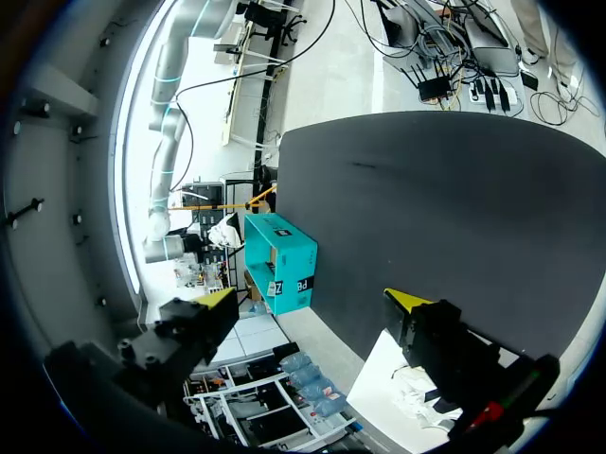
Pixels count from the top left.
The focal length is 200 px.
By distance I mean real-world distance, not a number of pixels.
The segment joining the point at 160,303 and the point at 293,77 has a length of 4.6m.
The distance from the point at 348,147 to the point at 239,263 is 3.6m.
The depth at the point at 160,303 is 2.9m.
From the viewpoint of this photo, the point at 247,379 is 2.1m away.
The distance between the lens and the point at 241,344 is 2.6m.
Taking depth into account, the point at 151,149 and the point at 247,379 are 3.8m apart.
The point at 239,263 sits 3.6m from the camera.
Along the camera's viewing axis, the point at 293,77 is 2.3m out.
